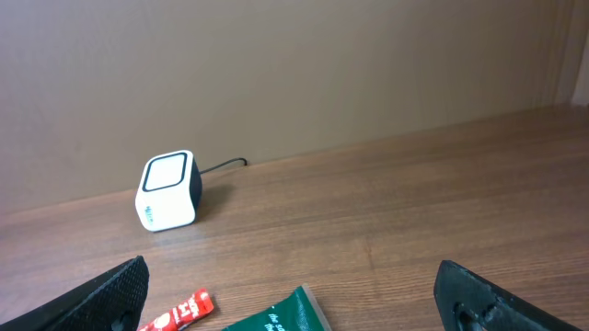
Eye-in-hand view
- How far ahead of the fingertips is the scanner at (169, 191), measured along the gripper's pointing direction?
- 32.9 cm
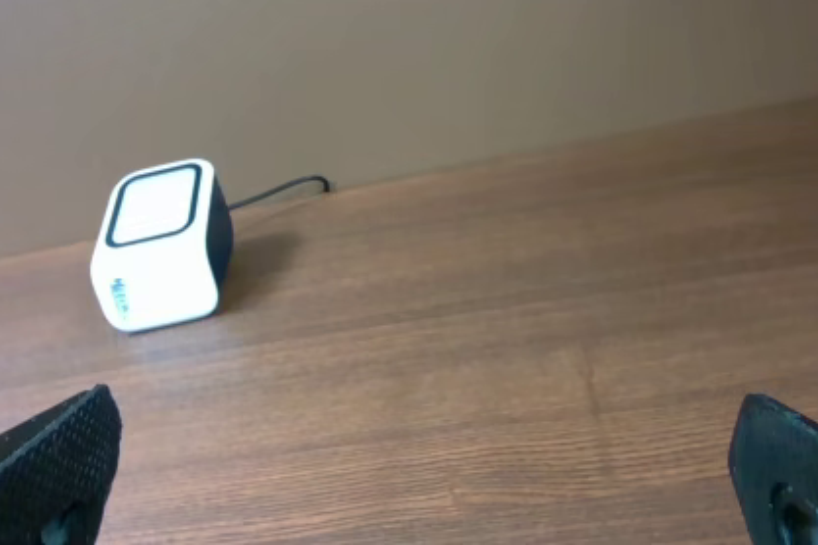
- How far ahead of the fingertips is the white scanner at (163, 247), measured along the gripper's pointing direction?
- 32.9 cm
